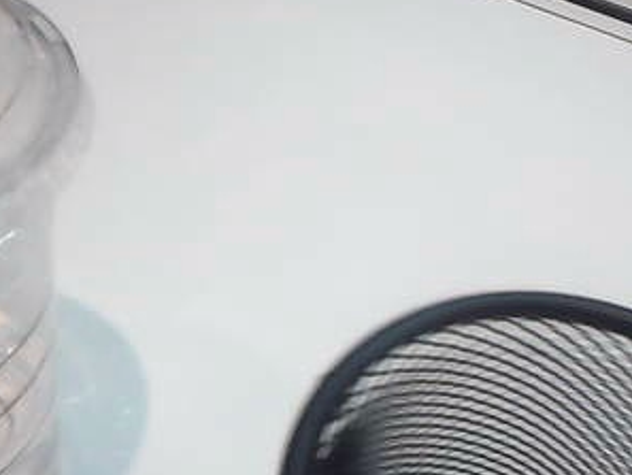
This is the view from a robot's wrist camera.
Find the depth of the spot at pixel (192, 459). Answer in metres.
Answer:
0.261 metres
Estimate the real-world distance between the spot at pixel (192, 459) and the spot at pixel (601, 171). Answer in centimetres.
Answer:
19.7 centimetres
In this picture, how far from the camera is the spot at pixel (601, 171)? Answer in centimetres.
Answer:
36.8 centimetres
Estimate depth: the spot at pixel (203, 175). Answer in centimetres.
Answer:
35.0 centimetres
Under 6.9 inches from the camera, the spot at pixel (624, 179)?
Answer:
no
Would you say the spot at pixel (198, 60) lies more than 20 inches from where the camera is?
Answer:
no
